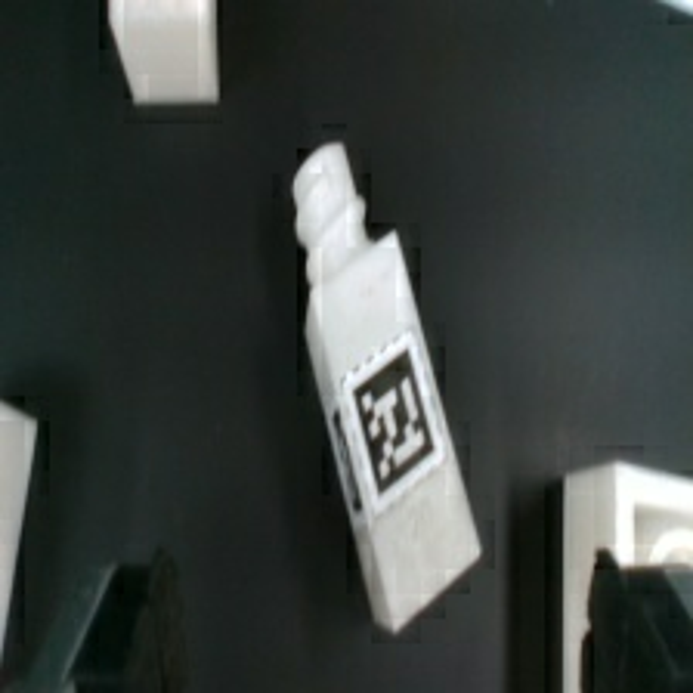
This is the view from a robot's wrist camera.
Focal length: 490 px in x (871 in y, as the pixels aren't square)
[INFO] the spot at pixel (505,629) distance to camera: 174 millimeters
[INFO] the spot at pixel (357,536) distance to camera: 161 millimeters
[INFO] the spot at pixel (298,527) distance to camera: 168 millimeters
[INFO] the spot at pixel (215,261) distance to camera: 176 millimeters
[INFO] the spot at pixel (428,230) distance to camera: 190 millimeters
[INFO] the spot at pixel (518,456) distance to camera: 184 millimeters
